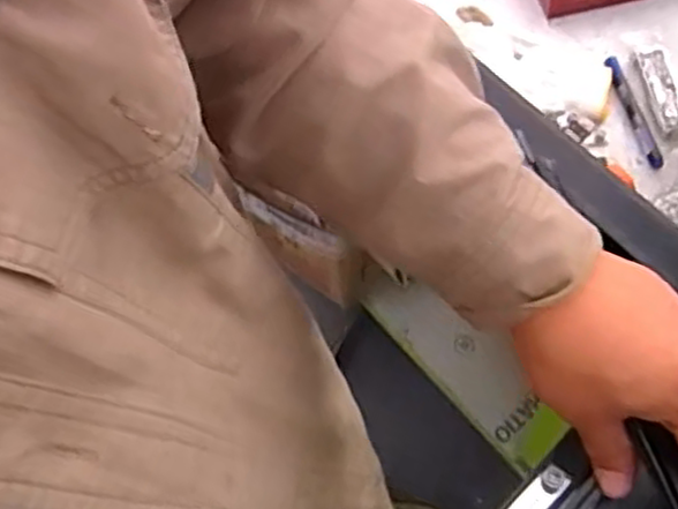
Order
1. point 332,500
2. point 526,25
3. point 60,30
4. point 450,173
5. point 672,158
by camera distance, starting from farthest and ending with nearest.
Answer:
1. point 526,25
2. point 672,158
3. point 332,500
4. point 450,173
5. point 60,30

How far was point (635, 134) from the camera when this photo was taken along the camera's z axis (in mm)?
841

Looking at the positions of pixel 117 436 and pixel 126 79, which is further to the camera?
pixel 117 436

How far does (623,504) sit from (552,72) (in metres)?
0.569

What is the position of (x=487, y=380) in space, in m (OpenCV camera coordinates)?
(0.222, 0.187, 1.218)

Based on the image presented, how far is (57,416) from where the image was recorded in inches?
10.04

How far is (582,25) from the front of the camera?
3.012 ft

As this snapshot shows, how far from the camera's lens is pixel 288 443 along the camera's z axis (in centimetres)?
42.2

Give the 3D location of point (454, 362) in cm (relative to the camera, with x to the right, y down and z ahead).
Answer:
(17.7, 16.3, 123.9)

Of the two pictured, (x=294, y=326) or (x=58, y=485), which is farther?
(x=294, y=326)

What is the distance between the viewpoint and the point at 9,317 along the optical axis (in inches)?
8.87

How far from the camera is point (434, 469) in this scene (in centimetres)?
145.7

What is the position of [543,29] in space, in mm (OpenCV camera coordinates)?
(241, -265, 923)

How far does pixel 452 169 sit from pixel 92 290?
0.163 m

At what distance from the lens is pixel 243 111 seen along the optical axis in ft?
1.170

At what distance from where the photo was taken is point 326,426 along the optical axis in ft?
1.545

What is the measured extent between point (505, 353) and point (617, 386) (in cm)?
85.0

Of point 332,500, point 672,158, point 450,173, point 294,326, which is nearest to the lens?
point 450,173

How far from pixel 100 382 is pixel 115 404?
1.2 centimetres

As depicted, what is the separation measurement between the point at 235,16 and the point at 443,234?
130mm

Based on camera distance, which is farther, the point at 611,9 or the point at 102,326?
the point at 611,9

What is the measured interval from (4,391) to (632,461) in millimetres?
300

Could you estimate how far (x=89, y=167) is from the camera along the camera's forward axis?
10.07 inches
